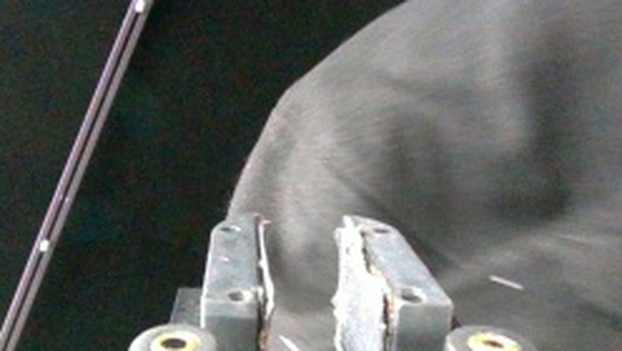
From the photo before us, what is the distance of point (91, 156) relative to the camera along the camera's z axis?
1.159 m

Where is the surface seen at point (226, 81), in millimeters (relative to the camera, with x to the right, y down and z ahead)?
(-194, -212, 1251)

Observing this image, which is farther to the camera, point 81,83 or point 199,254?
point 199,254

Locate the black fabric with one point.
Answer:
(535, 139)

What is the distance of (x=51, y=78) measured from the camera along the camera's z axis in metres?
1.118

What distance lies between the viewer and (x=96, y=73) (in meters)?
1.147

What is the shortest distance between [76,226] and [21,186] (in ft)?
0.469

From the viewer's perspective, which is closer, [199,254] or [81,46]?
[81,46]

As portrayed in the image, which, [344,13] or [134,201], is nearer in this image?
[134,201]

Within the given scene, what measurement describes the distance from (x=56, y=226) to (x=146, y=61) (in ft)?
1.347

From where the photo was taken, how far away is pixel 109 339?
1.203 meters

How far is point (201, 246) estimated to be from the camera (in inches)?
49.61

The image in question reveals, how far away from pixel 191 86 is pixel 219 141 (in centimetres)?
13.8

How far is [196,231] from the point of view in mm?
1255

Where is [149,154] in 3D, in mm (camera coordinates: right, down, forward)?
(-365, -48, 1204)

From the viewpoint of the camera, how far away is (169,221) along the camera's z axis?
4.037ft

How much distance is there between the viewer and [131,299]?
1214 millimetres

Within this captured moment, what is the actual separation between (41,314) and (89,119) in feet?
1.484
